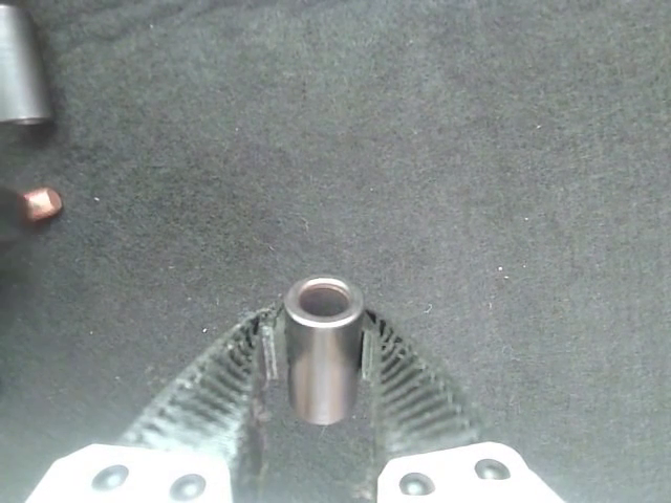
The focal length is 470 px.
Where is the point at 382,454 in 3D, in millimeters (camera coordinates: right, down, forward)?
(9, 36, 83)

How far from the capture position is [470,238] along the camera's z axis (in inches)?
6.69

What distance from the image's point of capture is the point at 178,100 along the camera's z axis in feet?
0.536

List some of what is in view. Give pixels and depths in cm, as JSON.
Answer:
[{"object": "single dark sleeve", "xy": [323, 367], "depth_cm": 11.8}]

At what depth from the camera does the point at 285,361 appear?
0.400 ft

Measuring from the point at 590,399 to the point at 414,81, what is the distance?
13.5cm

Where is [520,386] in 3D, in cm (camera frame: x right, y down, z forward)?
(7.2, 5.4, 18.1)

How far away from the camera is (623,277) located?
0.171 meters

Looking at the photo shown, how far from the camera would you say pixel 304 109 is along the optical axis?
0.163 m

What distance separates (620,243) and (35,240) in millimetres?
210

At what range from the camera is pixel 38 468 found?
0.641ft

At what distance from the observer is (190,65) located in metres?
0.161

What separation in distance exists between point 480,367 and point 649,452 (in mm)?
75

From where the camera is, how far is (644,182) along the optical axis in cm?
16.4

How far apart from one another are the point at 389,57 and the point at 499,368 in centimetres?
11.9
